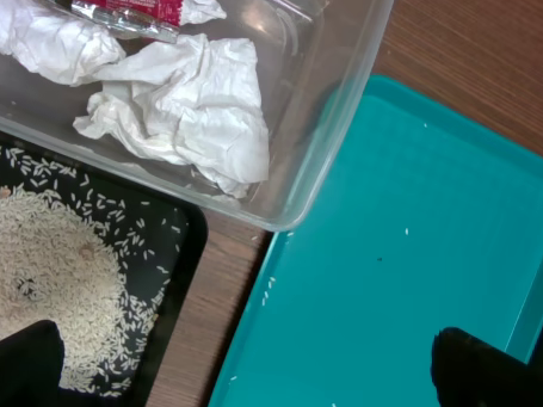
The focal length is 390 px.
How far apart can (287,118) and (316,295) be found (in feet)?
0.513

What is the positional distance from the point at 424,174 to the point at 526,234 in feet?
0.453

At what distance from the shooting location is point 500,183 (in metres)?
0.391

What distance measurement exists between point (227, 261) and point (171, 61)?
163 mm

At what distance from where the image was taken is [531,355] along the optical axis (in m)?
0.410

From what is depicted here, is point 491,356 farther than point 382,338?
No

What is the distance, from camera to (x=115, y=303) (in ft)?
0.978

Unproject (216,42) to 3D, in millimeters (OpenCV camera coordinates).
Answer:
(-39, -114, 272)

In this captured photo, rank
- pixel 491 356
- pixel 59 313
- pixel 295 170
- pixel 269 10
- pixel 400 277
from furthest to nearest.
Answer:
pixel 400 277, pixel 269 10, pixel 59 313, pixel 295 170, pixel 491 356

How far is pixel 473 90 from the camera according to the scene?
378 millimetres

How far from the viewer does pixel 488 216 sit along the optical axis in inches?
15.38

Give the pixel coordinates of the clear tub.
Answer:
[344, 122]

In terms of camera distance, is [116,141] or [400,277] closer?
[116,141]

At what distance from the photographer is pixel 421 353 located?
1.259ft

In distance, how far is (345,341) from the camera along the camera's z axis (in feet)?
1.180

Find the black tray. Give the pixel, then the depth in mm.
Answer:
(183, 229), 310 mm

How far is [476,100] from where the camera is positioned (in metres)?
0.380

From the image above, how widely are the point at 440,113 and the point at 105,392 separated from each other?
1.219 ft

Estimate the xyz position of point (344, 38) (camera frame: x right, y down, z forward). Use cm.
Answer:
(5.1, -11.7, 27.8)
